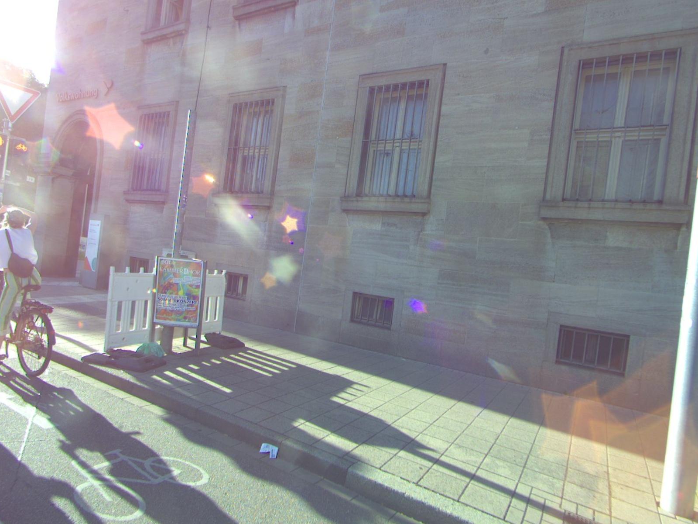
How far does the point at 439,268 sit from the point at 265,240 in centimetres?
370

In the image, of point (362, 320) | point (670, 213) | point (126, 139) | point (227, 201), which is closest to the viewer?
point (670, 213)

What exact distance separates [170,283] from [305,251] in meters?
3.10

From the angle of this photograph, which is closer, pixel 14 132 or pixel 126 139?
pixel 126 139

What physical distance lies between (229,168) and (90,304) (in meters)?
4.23

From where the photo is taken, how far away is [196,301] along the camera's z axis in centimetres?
574

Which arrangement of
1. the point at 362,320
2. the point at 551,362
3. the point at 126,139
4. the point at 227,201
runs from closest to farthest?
the point at 551,362, the point at 362,320, the point at 227,201, the point at 126,139

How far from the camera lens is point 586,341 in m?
6.11

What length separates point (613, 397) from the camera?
18.9 feet

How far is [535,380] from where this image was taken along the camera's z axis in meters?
6.20

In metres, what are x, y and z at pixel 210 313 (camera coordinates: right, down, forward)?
(-2.21, 0.78, 6.76)

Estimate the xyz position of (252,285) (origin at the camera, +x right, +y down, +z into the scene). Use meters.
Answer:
(-2.04, 0.48, 8.94)

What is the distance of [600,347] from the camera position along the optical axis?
19.7ft

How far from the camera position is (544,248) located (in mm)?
6336

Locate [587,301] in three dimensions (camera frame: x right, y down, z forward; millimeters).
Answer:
(3256, 528, 5999)

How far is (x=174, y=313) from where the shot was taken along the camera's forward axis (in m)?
5.67

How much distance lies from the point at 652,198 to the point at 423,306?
3448 millimetres

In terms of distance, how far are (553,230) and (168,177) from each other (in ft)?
28.4

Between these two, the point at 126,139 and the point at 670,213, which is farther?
the point at 126,139

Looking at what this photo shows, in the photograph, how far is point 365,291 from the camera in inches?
301

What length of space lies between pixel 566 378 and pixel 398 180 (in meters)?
3.90

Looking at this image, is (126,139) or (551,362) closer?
(551,362)

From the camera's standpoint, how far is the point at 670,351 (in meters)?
5.53
